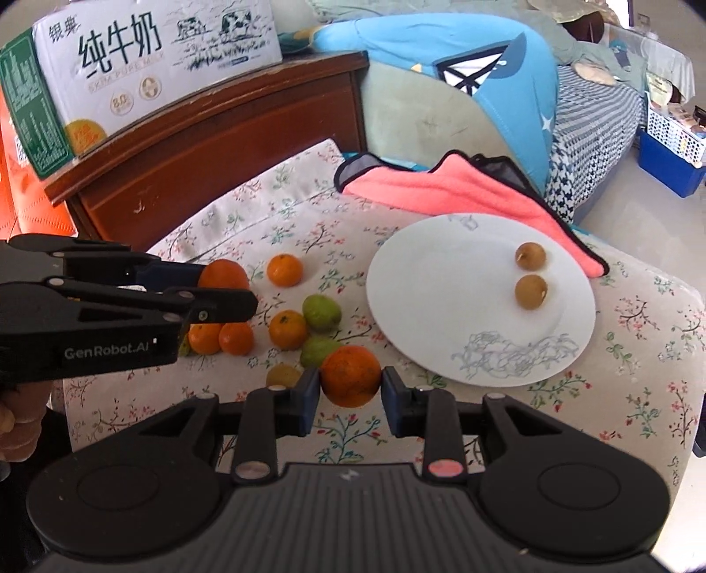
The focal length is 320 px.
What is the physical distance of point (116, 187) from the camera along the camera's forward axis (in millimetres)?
306

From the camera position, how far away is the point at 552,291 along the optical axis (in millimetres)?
251

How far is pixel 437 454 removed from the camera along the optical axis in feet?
0.204

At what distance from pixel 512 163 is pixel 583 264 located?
16.5 centimetres

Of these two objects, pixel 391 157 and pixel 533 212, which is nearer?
pixel 533 212

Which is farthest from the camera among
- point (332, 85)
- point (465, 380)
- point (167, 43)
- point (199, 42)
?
point (332, 85)

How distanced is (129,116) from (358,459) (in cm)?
42.7

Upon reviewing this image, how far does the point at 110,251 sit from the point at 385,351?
0.658 ft

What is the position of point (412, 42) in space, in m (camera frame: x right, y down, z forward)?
(0.088, -0.347, 0.344)

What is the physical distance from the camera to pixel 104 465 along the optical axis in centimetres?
4.7

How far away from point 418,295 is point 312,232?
15.4 cm

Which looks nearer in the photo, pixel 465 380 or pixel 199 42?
pixel 465 380

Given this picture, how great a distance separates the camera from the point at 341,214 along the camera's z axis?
1.267 ft

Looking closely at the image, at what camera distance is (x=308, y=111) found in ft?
1.412

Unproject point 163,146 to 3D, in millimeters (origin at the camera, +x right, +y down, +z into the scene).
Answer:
(-222, -181, 321)

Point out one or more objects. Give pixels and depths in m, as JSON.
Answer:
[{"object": "pink cloth", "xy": [441, 190], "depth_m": 0.355}, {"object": "white plate", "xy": [441, 282], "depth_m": 0.281}]

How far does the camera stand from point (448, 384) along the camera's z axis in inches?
8.49

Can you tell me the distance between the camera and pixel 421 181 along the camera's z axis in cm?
36.0
